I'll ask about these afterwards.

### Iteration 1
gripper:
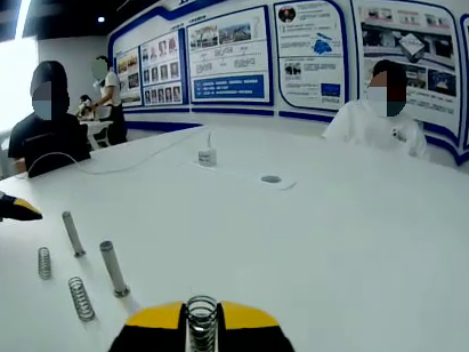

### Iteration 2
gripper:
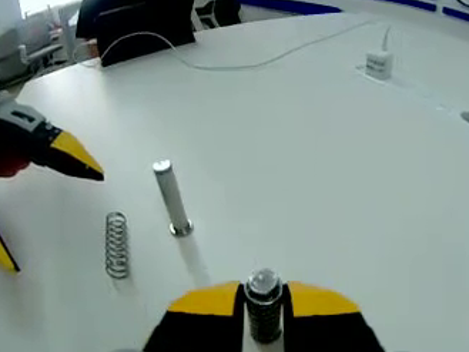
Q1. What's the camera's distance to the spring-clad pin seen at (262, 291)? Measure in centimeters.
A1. 10.9 cm.

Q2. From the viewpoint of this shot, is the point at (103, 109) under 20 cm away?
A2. No.

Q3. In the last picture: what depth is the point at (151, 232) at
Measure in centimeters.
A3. 21.4 cm.

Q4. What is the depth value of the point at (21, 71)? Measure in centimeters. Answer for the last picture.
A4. 340.3 cm.

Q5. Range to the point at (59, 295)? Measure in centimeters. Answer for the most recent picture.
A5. 17.0 cm.

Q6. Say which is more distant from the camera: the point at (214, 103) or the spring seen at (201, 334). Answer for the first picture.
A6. The point at (214, 103).

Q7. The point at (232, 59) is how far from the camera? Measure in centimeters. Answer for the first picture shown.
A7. 244.0 cm.

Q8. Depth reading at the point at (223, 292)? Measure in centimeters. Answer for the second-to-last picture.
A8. 20.4 cm.

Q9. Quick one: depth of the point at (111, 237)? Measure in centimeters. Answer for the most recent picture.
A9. 19.8 cm.

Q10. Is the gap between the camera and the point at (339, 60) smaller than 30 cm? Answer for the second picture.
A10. No.

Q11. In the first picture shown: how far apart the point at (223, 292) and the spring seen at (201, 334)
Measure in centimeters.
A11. 10.1 cm.

